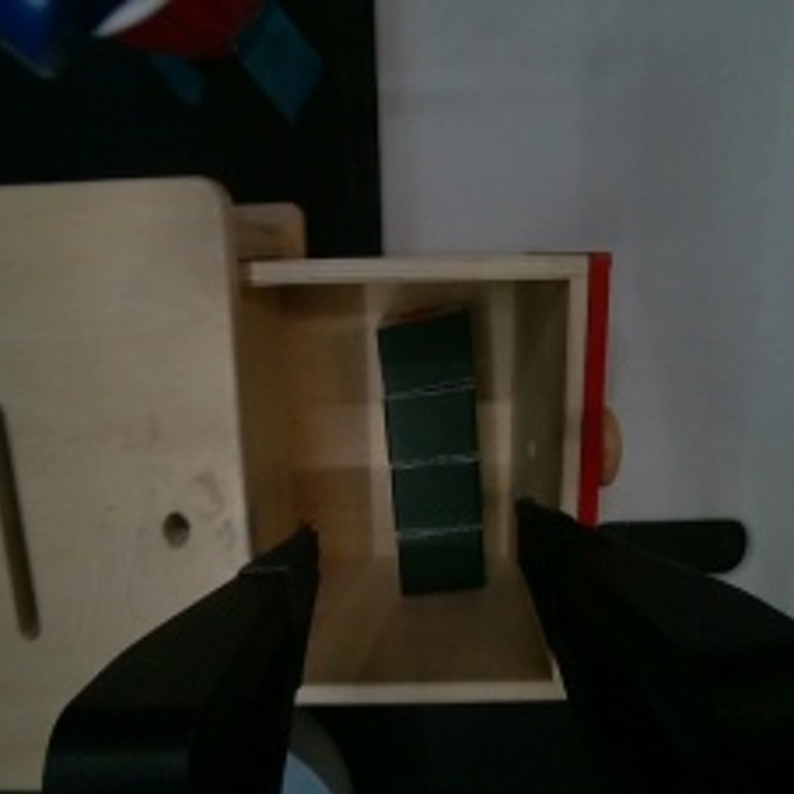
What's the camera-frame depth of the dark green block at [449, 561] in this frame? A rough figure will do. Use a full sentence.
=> The dark green block at [449, 561] has a depth from the camera of 22 cm.
